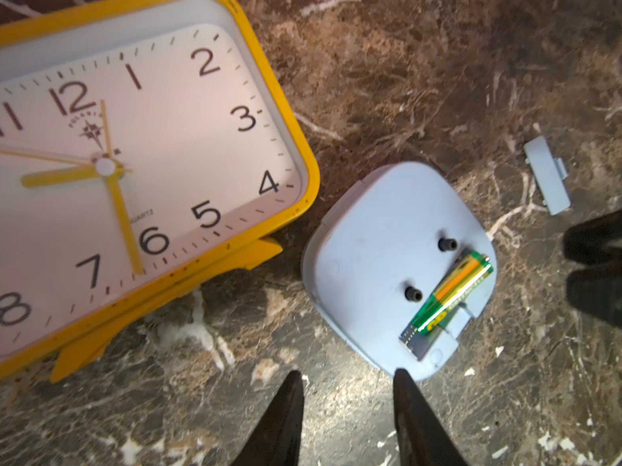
### If the yellow clock located at (144,161) and the green-and-yellow battery located at (473,267) got mixed up and traded places, where would the green-and-yellow battery located at (473,267) sit relative to the yellow clock located at (144,161) afterward, left or right?
left

### Which half of the photo, right or left, would you crop off to keep the yellow clock located at (144,161)?
right

